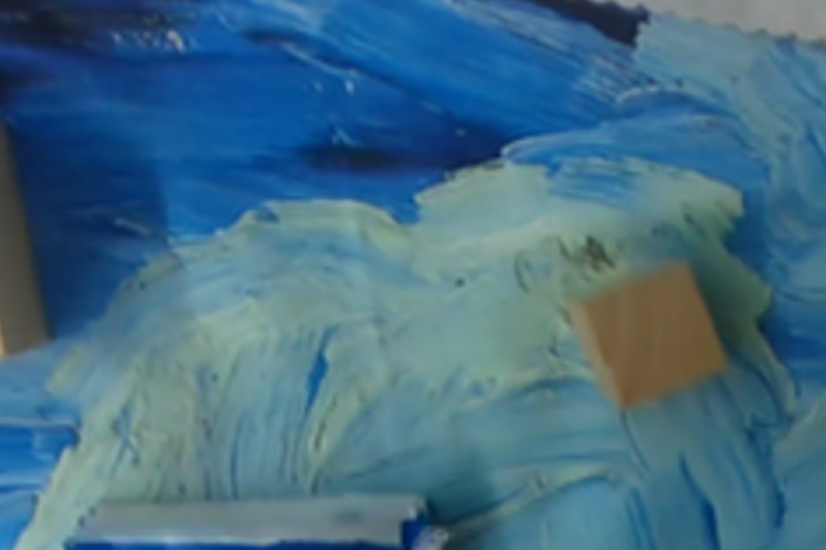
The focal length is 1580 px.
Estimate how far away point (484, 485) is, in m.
0.437
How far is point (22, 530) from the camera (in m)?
0.437
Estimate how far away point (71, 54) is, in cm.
42.1
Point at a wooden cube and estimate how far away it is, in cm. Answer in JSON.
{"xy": [642, 324], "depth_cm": 40.5}
